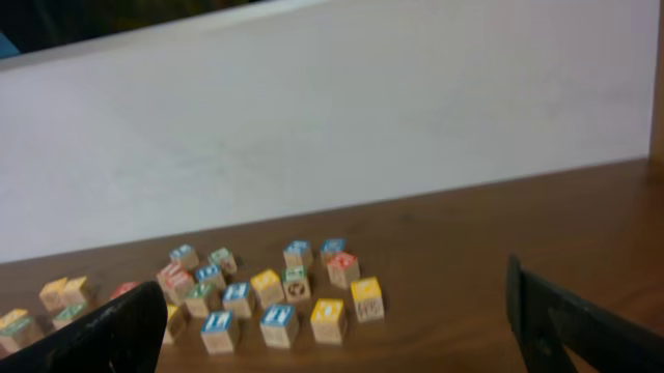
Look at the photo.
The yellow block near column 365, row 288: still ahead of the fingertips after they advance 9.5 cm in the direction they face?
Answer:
yes
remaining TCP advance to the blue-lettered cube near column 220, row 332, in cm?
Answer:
18.6 cm
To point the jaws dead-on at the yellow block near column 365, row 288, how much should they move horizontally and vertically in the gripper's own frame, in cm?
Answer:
right: 4.0 cm; down: 19.0 cm
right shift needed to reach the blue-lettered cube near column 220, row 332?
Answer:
no
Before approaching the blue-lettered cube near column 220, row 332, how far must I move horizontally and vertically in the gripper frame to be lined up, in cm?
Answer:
left: 11.6 cm; down: 22.0 cm
